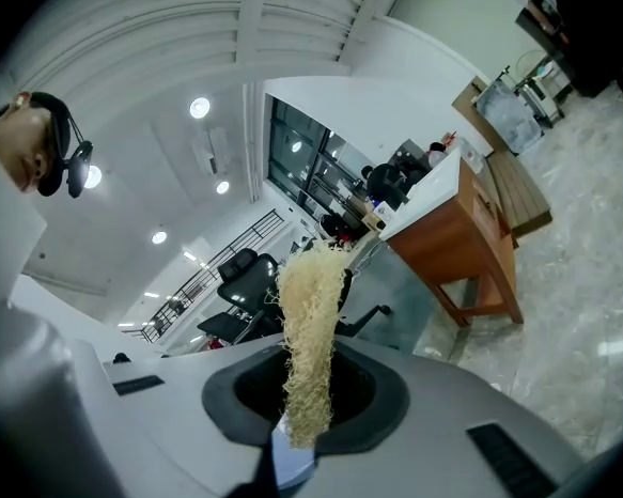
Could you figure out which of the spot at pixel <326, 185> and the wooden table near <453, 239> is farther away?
The farther one is the spot at pixel <326, 185>.
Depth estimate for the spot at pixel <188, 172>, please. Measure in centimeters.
Approximately 367.1 centimeters.
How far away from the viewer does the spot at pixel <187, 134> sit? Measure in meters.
Somewhere near 2.868 meters.
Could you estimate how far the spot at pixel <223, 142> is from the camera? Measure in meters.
About 3.746 meters from the camera.
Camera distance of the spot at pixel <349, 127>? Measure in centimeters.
The depth is 252.1 centimeters.
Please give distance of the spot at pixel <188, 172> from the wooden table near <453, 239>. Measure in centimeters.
I get 550.3 centimeters.
